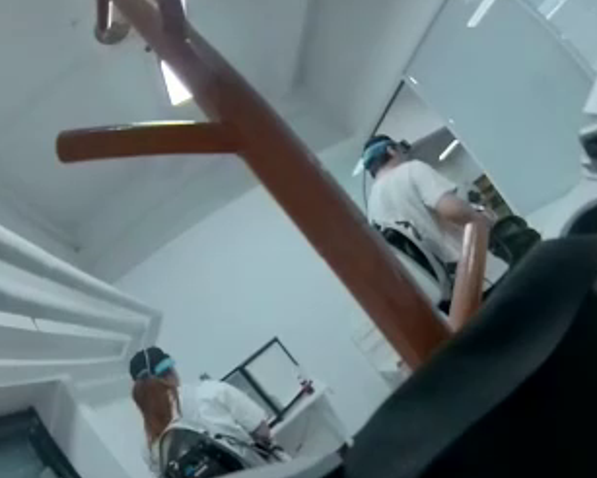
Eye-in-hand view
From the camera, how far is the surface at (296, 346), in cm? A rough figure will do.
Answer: 247 centimetres
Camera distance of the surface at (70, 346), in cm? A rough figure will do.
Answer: 157 centimetres
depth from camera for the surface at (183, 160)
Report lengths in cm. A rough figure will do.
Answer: 310 centimetres
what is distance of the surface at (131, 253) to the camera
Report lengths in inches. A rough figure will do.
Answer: 105 inches
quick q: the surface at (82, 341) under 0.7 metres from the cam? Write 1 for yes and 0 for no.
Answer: 0
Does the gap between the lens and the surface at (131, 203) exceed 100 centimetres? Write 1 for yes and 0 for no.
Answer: 1
